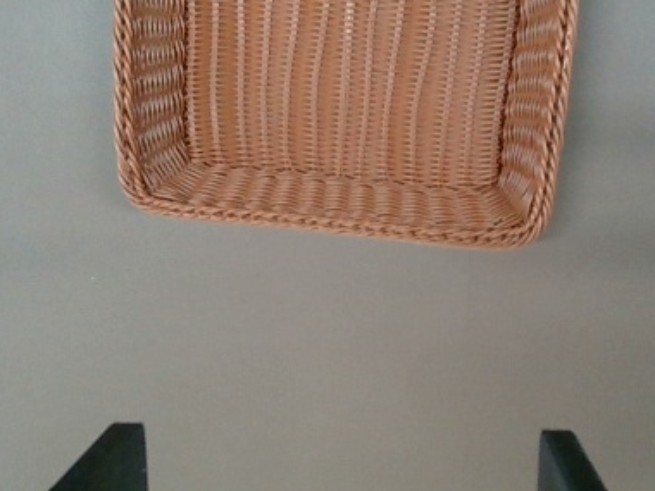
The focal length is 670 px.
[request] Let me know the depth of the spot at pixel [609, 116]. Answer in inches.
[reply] Approximately 21.1 in.
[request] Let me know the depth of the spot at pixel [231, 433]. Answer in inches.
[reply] Approximately 26.1 in.
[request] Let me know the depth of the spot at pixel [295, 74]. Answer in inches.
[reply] Approximately 22.1 in.
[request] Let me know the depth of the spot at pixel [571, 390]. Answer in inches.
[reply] Approximately 23.8 in.
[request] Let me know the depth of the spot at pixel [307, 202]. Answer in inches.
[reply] Approximately 21.7 in.
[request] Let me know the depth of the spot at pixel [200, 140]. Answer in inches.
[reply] Approximately 23.1 in.
